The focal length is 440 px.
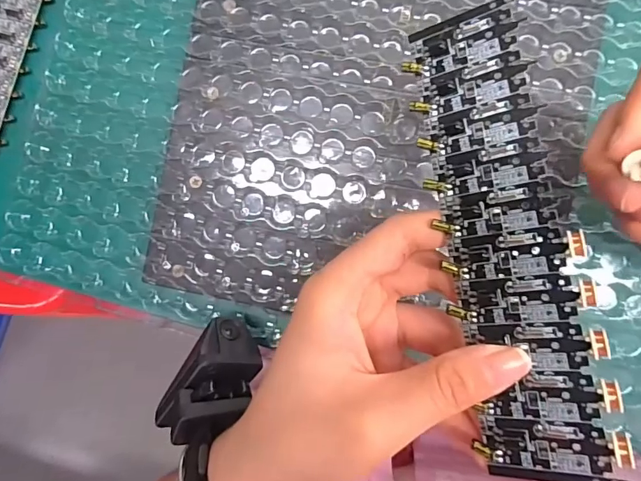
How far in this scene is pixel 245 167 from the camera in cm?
24.6

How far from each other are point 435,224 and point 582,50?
0.515 ft

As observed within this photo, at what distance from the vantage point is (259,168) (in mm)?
246

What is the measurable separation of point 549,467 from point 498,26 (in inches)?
5.98

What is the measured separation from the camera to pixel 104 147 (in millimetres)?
239

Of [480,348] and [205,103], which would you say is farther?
[205,103]

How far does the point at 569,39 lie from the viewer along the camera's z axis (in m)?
0.239

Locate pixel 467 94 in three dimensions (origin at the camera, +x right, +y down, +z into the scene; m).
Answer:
(0.054, -0.055, 0.162)

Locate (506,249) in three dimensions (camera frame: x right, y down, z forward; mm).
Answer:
(65, 2, 158)

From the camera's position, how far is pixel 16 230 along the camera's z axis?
243 millimetres

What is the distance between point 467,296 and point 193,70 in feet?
0.626

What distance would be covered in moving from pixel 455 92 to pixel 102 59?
20.2 cm

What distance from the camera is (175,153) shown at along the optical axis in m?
0.247

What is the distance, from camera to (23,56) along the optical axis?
0.254 meters

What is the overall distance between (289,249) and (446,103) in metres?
0.119

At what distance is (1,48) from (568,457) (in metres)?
0.356

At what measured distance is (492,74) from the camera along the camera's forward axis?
6.18 inches

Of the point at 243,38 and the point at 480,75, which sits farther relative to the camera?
the point at 243,38

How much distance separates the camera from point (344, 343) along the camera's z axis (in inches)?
6.22

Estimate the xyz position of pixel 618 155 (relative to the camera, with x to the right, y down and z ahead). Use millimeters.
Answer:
(98, -29, 148)

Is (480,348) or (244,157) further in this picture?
(244,157)
